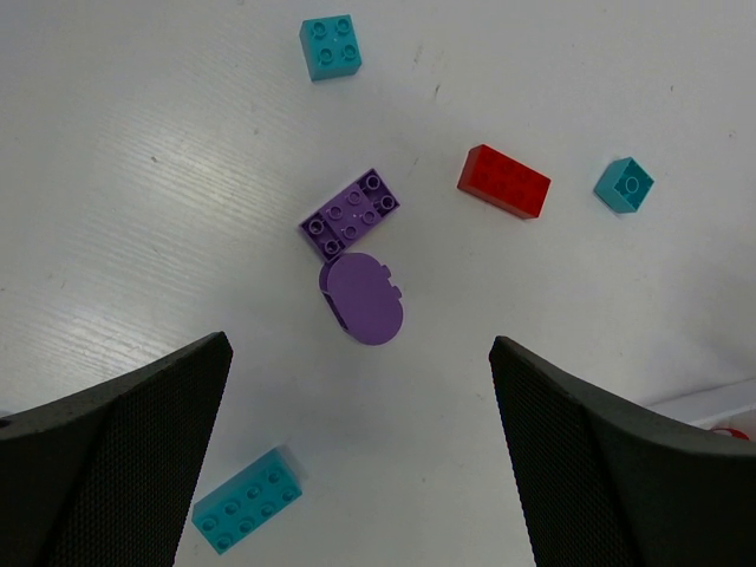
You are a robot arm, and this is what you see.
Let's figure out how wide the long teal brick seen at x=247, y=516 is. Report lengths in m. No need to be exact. About 0.03 meters across.
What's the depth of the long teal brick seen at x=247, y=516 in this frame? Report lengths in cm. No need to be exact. The depth is 29 centimeters.
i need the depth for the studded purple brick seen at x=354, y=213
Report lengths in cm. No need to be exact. That's 30 centimeters.
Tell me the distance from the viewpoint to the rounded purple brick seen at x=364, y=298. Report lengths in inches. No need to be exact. It's about 12 inches away.
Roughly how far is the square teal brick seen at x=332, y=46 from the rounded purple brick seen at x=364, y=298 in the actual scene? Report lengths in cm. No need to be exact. Around 16 centimeters, point to point.
